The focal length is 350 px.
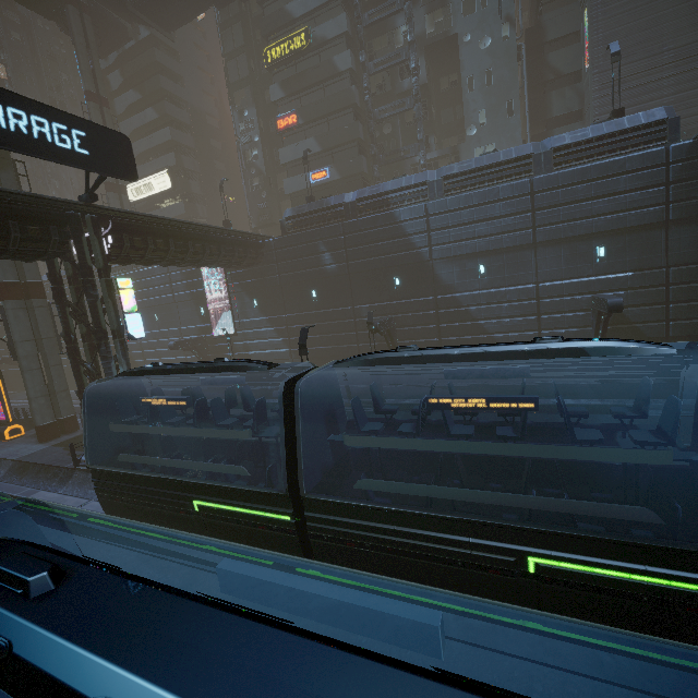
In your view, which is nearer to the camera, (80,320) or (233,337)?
(80,320)

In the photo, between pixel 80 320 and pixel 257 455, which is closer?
pixel 257 455

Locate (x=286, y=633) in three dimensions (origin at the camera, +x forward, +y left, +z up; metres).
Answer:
(1.53, 0.28, -1.25)

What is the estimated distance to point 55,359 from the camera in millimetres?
23000

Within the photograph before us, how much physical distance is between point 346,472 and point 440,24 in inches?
1555

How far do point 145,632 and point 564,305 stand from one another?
23302 mm

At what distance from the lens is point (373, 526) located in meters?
7.43

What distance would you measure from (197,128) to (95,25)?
1307 centimetres

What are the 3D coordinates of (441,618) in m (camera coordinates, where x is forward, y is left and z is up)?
(2.29, -0.60, -1.77)

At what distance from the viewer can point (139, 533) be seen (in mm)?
12742

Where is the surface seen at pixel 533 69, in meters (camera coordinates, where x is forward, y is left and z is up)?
(30.08, -15.93, 24.11)

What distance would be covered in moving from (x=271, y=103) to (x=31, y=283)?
30750mm

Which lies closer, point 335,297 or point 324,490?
point 324,490

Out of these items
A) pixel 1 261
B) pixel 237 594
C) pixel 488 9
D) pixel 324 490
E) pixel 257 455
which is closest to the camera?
pixel 237 594

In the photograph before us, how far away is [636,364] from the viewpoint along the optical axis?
19.6 metres

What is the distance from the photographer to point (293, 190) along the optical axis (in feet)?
119

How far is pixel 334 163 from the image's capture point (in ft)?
113

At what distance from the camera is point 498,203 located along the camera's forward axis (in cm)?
2066

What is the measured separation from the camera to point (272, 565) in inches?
405

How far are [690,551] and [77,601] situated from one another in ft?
24.8

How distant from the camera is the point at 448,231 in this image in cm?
2205

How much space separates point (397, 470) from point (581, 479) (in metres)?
4.28

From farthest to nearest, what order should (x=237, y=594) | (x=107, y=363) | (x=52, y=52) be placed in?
1. (x=52, y=52)
2. (x=107, y=363)
3. (x=237, y=594)
